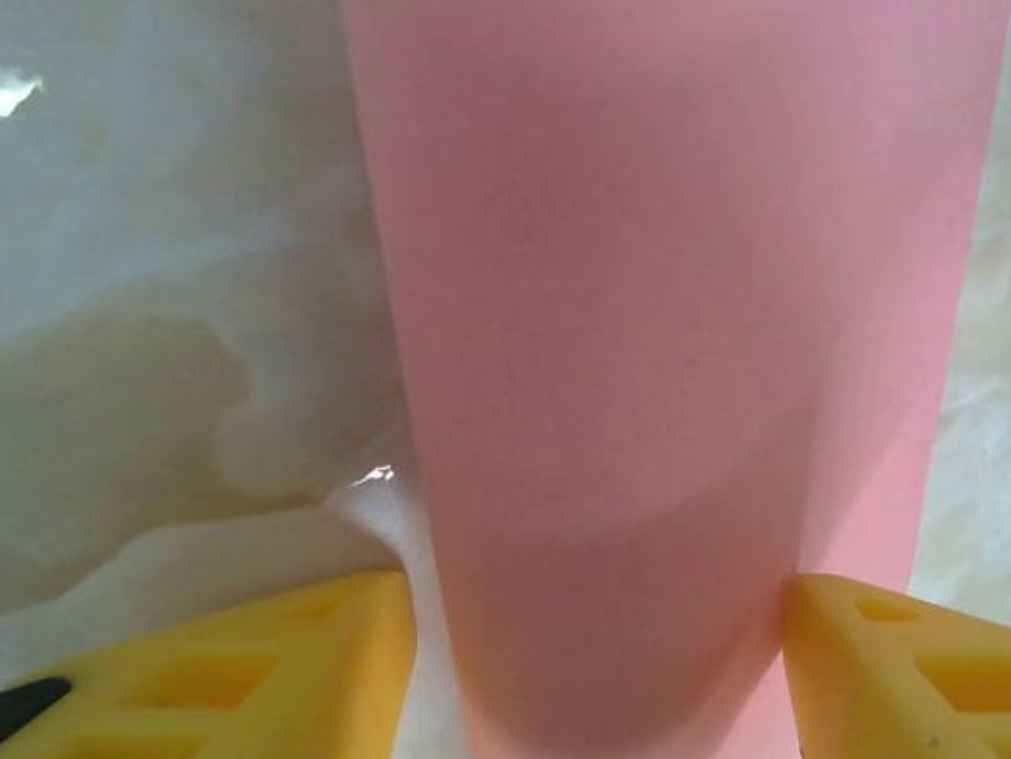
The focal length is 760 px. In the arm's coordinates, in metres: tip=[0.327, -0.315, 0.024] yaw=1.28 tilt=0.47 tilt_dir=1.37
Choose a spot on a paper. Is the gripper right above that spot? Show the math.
Paper: at (682, 248)
Where the gripper would land: (590, 592)
Gap right in the image: about 0.012 m
Gap up in the image: about 0.044 m
Image right, in the arm's axes = (cos(yaw), sin(yaw)) = (cos(1.28), sin(1.28)) = (0.287, 0.958)
Image up, in the arm's axes = (-sin(yaw), cos(yaw)) = (-0.958, 0.287)
Move = gap right * image right + gap up * image up = 0.012 * (0.287, 0.958) + 0.044 * (-0.958, 0.287) = (-0.039, 0.024) m
Target = tip + move = (0.327, -0.315) + (-0.039, 0.024) = (0.288, -0.291) m
Length of the move = sqrt((-0.039)^2 + 0.024^2) = 0.046 m
Lined up (within 0.02 m)? 0.046 >= 0.02, so no
